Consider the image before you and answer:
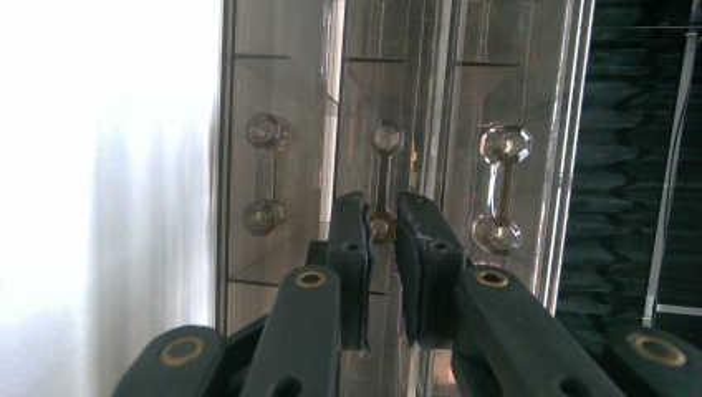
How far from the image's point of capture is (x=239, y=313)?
9.9 centimetres

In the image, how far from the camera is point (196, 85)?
0.10 metres

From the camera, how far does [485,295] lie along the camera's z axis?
0.208 ft

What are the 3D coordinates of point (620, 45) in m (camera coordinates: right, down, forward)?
(1.343, -0.762, 1.778)

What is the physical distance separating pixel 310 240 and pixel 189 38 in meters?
0.06

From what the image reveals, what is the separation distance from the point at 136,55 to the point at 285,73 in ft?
0.14

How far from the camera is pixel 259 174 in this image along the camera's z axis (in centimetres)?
11.1

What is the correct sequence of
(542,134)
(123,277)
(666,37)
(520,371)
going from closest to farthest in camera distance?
(520,371)
(123,277)
(542,134)
(666,37)

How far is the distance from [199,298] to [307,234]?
42mm

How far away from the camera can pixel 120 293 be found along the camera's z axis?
7.6 centimetres

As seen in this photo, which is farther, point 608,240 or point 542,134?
point 608,240

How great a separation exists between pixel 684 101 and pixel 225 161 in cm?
238.2

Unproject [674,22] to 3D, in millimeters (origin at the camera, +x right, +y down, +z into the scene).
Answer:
(1555, -845, 1720)

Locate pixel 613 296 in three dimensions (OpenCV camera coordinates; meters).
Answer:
(1.425, 0.535, 1.933)

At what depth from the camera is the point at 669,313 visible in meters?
1.87

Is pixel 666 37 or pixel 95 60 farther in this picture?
pixel 666 37

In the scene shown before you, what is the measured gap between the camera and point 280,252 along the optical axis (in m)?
0.10

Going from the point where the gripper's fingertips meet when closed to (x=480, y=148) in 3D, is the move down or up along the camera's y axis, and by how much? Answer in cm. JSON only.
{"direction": "up", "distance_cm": 1.9}

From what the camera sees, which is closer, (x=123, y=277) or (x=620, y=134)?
(x=123, y=277)

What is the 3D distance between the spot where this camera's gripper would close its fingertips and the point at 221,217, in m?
0.05

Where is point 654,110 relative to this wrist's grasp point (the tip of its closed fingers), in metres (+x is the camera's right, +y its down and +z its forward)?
(1.509, -0.447, 1.668)

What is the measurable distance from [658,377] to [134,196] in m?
0.10

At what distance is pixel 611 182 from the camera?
1.86m

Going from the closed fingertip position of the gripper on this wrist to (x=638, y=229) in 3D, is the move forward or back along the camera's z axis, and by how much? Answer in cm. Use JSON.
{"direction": "forward", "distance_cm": 174.7}

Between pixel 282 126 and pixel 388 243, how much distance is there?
4.6 centimetres

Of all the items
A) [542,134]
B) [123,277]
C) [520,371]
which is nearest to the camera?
[520,371]

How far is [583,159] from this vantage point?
1.87 metres
